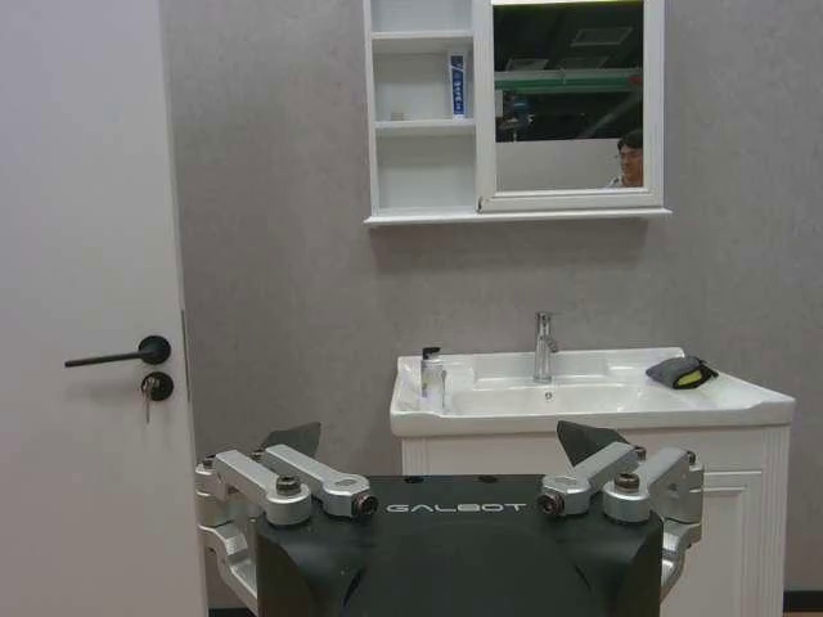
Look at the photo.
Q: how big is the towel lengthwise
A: About 15 cm
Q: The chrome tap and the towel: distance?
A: About 33 cm
